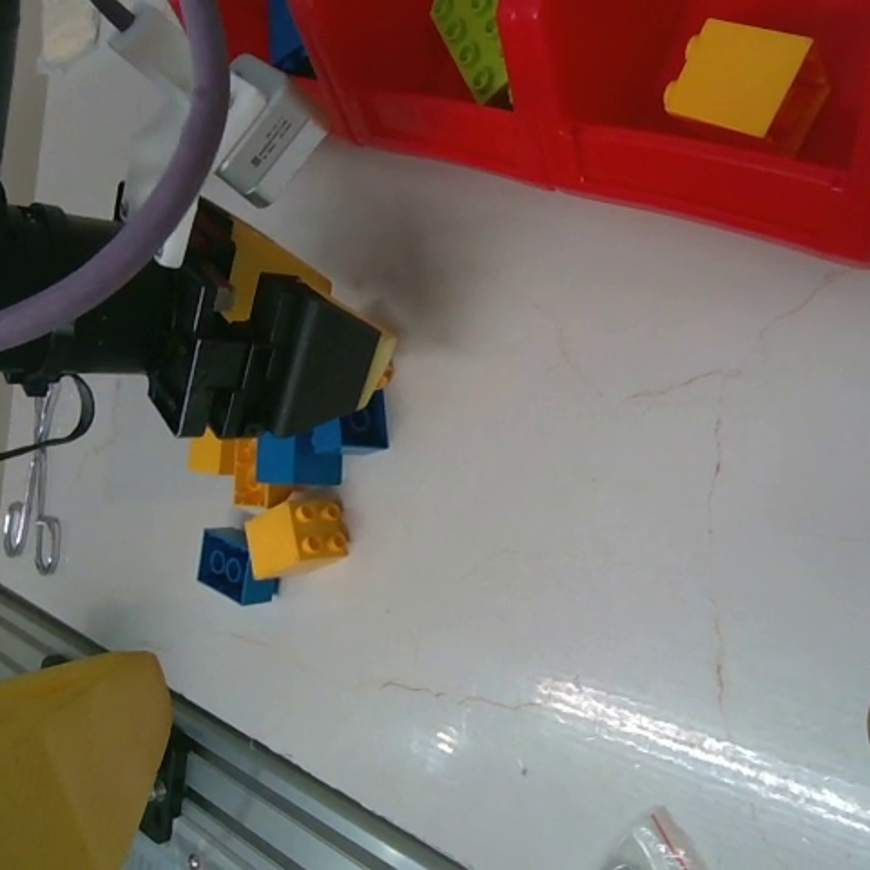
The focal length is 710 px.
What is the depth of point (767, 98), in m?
0.223
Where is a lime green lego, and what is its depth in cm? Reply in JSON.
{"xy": [486, 77], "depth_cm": 30.2}
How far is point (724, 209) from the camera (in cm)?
23.1
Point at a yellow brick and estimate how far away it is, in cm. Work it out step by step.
Location: (301, 535)
Edge pixels: (249, 547), (345, 526)
Span in pixels = √((345 − 249)² + (547 − 526)²) = 98 px
Physical span ≈ 5.0 cm
Distance = focal length × physical span / span in pixels = 710 × 5.0 / 98 = 36.2 cm
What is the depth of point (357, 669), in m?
0.363
